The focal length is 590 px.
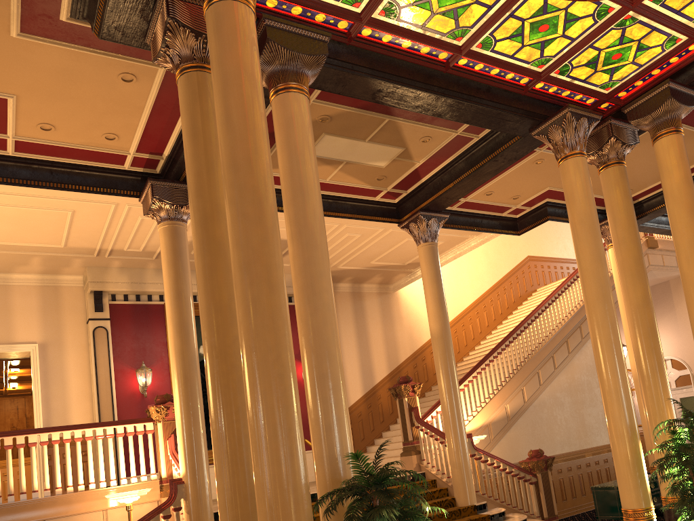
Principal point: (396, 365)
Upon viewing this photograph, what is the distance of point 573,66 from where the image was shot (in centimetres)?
701

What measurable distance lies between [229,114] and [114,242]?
7.43 meters

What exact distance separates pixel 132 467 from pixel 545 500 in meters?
6.80

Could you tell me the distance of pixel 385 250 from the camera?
42.7ft

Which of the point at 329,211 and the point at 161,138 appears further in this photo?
the point at 329,211

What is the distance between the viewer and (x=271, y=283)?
3892 millimetres

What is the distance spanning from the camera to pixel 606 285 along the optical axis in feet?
23.8

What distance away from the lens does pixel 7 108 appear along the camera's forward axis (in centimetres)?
624

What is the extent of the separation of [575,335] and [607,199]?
20.3ft

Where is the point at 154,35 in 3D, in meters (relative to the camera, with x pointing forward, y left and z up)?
(4.97, 2.05, 2.78)

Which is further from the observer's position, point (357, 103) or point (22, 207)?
point (22, 207)

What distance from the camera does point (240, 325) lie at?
3.89 metres

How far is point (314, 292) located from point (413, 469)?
6114 mm

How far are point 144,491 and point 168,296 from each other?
2.48m

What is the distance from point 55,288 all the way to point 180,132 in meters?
6.06

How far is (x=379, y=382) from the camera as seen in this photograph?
15162 mm

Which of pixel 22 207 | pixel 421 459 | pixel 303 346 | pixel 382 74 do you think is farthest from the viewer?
pixel 421 459

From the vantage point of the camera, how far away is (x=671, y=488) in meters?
6.43

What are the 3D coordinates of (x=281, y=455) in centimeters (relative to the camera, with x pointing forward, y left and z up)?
(372, 70, -57)

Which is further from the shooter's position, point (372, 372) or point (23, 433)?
point (372, 372)

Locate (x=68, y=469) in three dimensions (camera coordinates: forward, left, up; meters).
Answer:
(7.74, 4.25, -1.37)

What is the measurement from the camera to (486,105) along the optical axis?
708cm

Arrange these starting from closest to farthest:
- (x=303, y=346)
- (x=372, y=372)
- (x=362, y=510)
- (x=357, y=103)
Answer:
(x=362, y=510)
(x=303, y=346)
(x=357, y=103)
(x=372, y=372)
